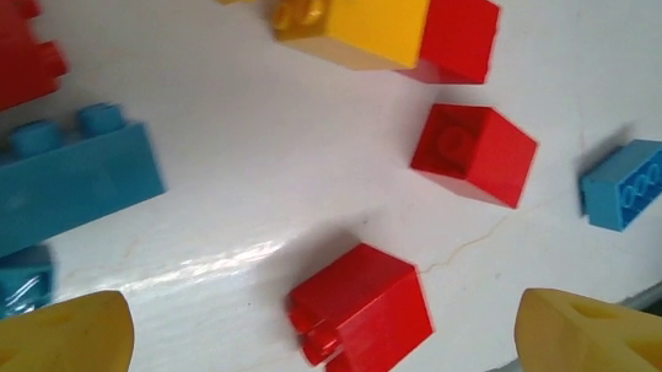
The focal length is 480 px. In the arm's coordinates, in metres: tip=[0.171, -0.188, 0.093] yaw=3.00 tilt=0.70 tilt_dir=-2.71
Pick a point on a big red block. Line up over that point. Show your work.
Big red block: pixel (359, 314)
Spot straight below the gripper: (184, 225)
Gap right in the picture: about 0.048 m
Gap up in the picture: about -0.033 m
Picture right, in the arm's axes = (cos(yaw), sin(yaw)) = (cos(3.00), sin(3.00)) = (-0.990, 0.141)
Picture up, in the arm's axes = (-sin(yaw), cos(yaw)) = (-0.141, -0.990)
Move = gap right * picture right + gap up * picture up = 0.048 * (-0.990, 0.141) + (-0.033) * (-0.141, -0.990) = (-0.043, 0.039) m
Target = tip + move = (0.171, -0.188) + (-0.043, 0.039) = (0.128, -0.149) m
Distance to move = sqrt((-0.043)^2 + 0.039^2) = 0.058 m
Lined up to begin with (within 0.02 m)? 0.058 >= 0.02, so no
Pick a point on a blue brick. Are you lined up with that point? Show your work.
Blue brick: pixel (624, 184)
Spot straight below the gripper: (184, 225)
Gap right in the picture: about 0.256 m
Gap up in the picture: about -0.016 m, ignoring height (the point only appears above the landing spot because of the viewpoint)
Picture right, in the arm's axes = (cos(yaw), sin(yaw)) = (cos(3.00), sin(3.00)) = (-0.990, 0.141)
Picture up, in the arm's axes = (-sin(yaw), cos(yaw)) = (-0.141, -0.990)
Move = gap right * picture right + gap up * picture up = 0.256 * (-0.990, 0.141) + (-0.016) * (-0.141, -0.990) = (-0.251, 0.052) m
Target = tip + move = (0.171, -0.188) + (-0.251, 0.052) = (-0.080, -0.136) m
Distance to move = sqrt((-0.251)^2 + 0.052^2) = 0.256 m
Lined up (within 0.02 m)? 0.256 >= 0.02, so no
